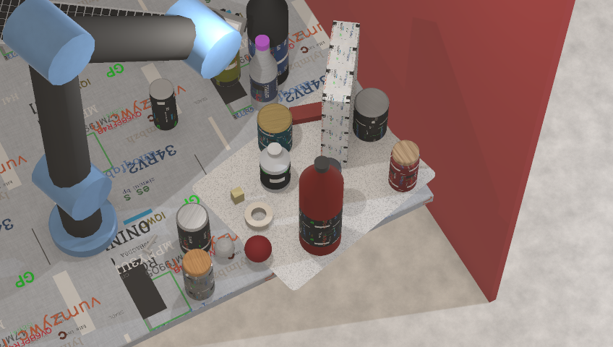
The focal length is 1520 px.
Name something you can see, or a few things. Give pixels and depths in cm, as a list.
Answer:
- box (340,91): 302.6 cm

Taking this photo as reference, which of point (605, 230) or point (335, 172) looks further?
point (605, 230)

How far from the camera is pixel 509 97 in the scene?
3220 mm

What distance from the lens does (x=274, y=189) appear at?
10.494ft

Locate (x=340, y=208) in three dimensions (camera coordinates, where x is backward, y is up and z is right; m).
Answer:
(-3.007, -0.069, 0.067)

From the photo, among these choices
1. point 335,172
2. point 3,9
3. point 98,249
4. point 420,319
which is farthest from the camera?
point 420,319

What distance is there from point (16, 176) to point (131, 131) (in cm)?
26.3

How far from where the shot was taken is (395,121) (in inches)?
157.34

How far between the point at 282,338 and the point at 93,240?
2.922ft

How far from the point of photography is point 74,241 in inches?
122.73

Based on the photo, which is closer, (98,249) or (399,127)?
(98,249)

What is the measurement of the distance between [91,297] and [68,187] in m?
0.27

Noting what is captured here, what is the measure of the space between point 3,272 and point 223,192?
1.591 feet

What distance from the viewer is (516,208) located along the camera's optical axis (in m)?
3.49

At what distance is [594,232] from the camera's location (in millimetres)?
4029

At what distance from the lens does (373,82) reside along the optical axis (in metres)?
4.02

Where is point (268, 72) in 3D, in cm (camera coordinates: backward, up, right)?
(-319.0, 21.2, -8.0)

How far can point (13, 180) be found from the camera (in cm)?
322.8
